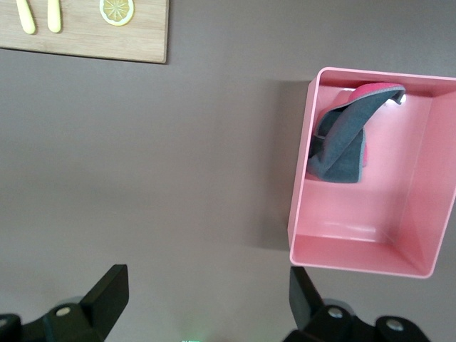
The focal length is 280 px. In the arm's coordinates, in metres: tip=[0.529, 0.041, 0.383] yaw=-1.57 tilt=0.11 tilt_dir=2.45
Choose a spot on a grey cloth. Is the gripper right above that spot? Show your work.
Grey cloth: pixel (338, 142)
Where the gripper would land: (236, 162)
Offset right in the picture ≈ 0.173 m
Offset up in the picture ≈ 0.044 m
Picture right, in the arm's axes = (cos(yaw), sin(yaw)) = (cos(-1.57), sin(-1.57)) = (0.001, -1.000)
Picture up, in the arm's axes = (-sin(yaw), cos(yaw)) = (1.000, 0.001)
Move = offset right * picture right + offset up * picture up = 0.173 * (0.001, -1.000) + 0.044 * (1.000, 0.001) = (0.044, -0.173) m
New position = tip + move = (0.529, 0.041) + (0.044, -0.173) = (0.573, -0.132) m
Length of the move = sqrt(0.044^2 + (-0.173)^2) = 0.179 m
Lined up (within 0.02 m)? 0.179 >= 0.02, so no
